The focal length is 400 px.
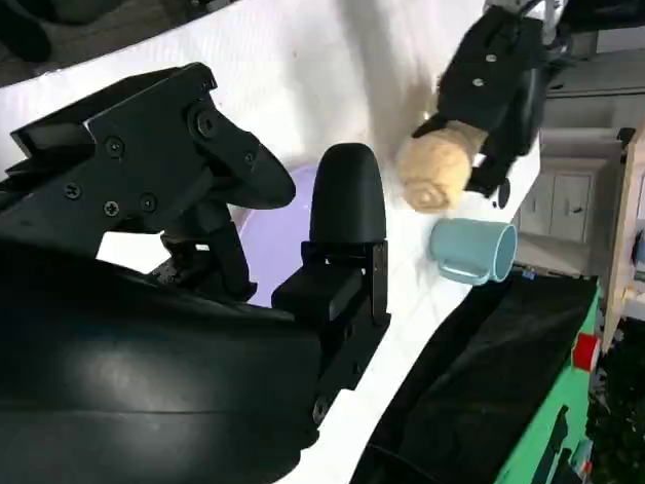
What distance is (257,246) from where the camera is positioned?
310mm

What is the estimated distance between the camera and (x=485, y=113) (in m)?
0.29

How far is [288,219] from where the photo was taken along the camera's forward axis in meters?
0.33

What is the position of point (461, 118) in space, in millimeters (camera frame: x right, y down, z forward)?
(102, -91, 295)

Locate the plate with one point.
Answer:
(278,237)

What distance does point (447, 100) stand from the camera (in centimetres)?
29.6

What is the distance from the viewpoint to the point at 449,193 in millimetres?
325

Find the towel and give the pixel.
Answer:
(438, 165)

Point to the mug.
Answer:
(473, 252)

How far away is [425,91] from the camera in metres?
0.43

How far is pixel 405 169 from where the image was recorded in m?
0.34

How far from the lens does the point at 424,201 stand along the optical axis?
1.120 ft
